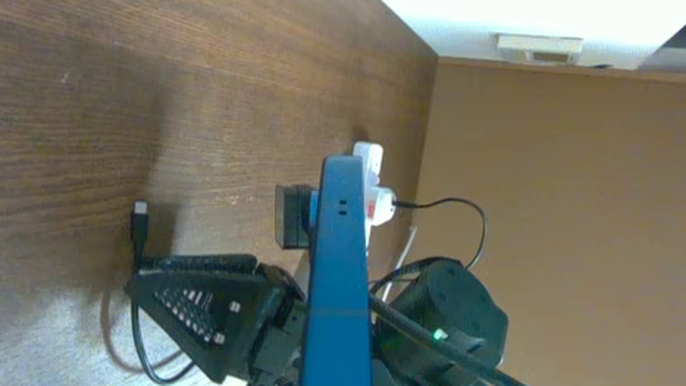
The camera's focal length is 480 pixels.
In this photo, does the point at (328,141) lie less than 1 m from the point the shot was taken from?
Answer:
yes
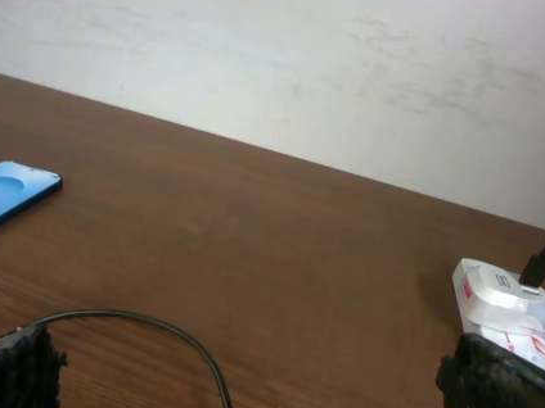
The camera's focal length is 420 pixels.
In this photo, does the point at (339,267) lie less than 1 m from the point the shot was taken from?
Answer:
yes
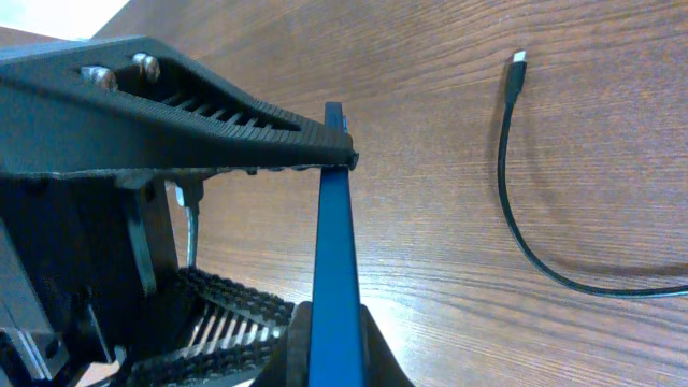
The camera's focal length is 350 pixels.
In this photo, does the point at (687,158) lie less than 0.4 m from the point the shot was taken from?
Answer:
yes
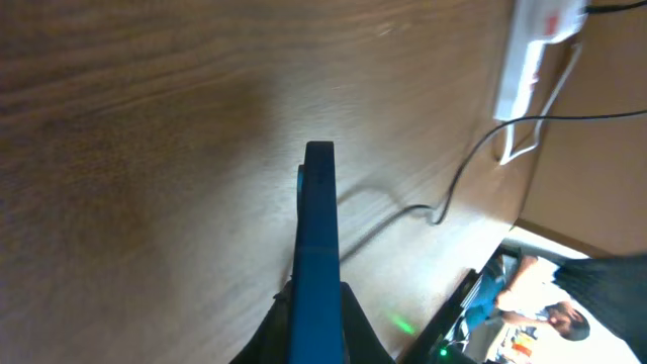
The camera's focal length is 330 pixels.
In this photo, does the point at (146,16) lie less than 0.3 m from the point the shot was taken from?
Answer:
yes
